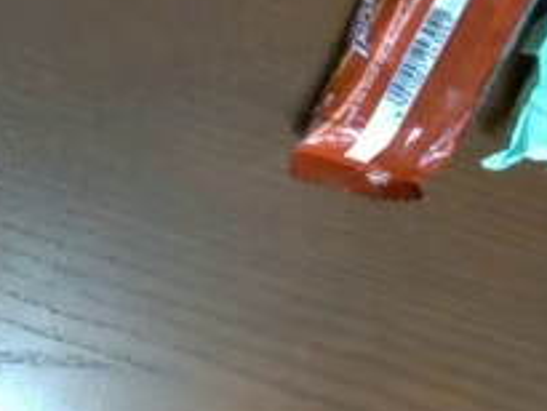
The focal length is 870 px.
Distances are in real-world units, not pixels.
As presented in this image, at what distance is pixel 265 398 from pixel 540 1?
6.59 inches

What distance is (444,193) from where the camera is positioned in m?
0.325

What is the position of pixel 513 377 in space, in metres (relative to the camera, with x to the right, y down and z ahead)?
(0.095, 0.069, 0.356)

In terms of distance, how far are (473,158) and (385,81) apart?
57 mm

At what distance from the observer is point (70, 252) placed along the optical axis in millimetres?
299

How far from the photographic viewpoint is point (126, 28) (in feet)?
0.928

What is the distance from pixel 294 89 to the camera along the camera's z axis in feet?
0.990

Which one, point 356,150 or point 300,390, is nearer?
point 356,150

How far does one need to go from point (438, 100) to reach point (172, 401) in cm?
14.5

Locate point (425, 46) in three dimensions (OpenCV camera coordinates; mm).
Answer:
(46, -48, 285)

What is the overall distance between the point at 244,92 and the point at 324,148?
3.3 centimetres

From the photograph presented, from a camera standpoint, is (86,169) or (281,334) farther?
(281,334)

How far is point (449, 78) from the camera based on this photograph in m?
0.287

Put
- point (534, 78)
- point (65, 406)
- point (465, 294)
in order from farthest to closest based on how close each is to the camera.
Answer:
point (465, 294)
point (65, 406)
point (534, 78)

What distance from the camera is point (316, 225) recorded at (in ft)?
1.042

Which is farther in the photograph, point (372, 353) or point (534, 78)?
point (372, 353)

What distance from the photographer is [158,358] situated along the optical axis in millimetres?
318

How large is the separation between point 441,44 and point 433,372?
13.1 cm

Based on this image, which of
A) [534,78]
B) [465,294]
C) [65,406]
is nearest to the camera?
[534,78]

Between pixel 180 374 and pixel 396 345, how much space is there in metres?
0.084

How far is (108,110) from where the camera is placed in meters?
0.289

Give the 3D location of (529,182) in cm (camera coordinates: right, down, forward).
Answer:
(9.1, -0.7, 33.2)

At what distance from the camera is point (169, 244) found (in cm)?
30.7
